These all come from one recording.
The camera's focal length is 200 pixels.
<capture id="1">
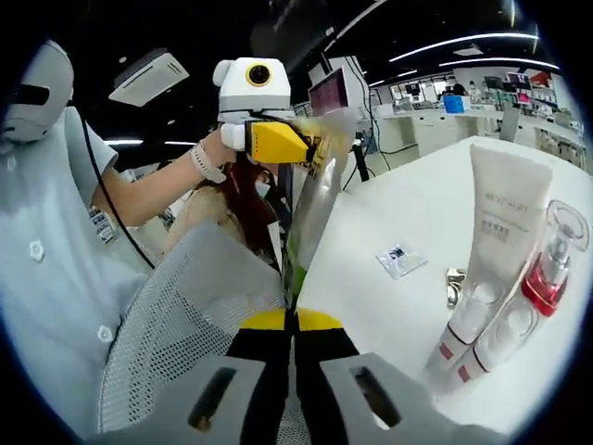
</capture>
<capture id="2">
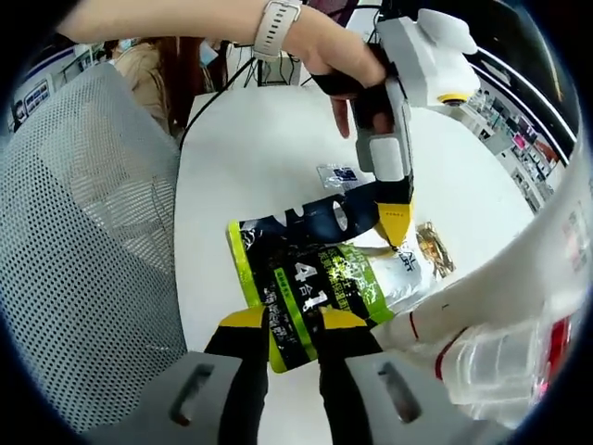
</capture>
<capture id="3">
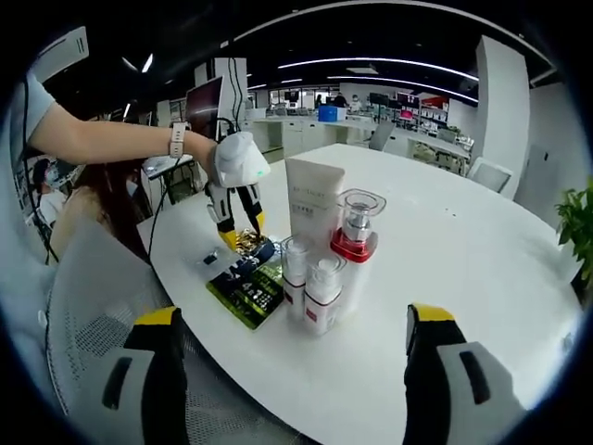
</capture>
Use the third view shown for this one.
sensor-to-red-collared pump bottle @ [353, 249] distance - 15.7 cm.
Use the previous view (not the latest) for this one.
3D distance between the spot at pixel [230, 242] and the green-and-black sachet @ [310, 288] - 7.1 cm.
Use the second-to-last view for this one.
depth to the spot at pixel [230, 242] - 14.7 cm.
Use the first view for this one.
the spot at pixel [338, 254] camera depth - 33.4 cm.
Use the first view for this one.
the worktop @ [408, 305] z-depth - 19.0 cm.
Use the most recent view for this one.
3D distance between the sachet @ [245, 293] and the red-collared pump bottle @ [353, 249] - 17.9 cm.
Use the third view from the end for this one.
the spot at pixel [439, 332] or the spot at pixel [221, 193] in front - The spot at pixel [439, 332].
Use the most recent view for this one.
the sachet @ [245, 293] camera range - 26.3 cm.
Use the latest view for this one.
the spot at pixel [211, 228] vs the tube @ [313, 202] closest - The tube @ [313, 202].
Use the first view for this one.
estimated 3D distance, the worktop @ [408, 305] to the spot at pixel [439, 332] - 5.6 cm.
